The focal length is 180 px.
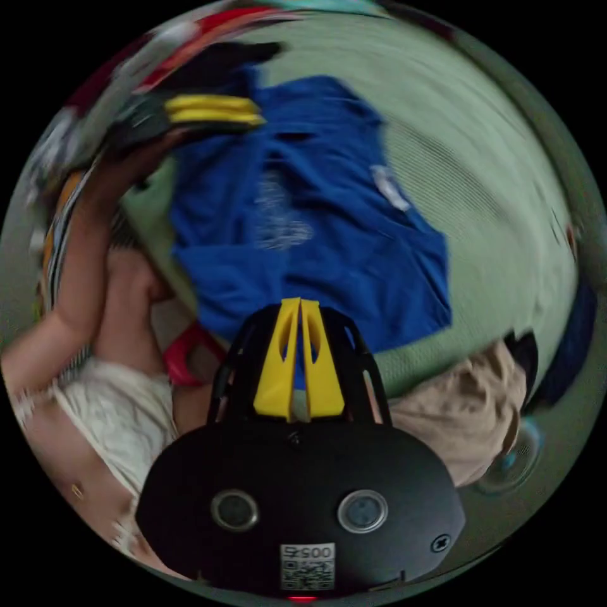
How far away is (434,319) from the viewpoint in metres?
0.245

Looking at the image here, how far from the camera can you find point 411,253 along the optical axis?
24.0cm

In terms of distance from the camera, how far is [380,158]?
0.208 meters

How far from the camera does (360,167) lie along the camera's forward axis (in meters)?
0.211

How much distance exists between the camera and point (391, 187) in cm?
21.5

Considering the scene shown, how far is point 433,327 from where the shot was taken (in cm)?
24.8

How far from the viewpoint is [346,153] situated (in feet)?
0.671

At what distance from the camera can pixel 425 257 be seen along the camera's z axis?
0.237 m

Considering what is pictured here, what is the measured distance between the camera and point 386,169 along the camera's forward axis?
21.2cm
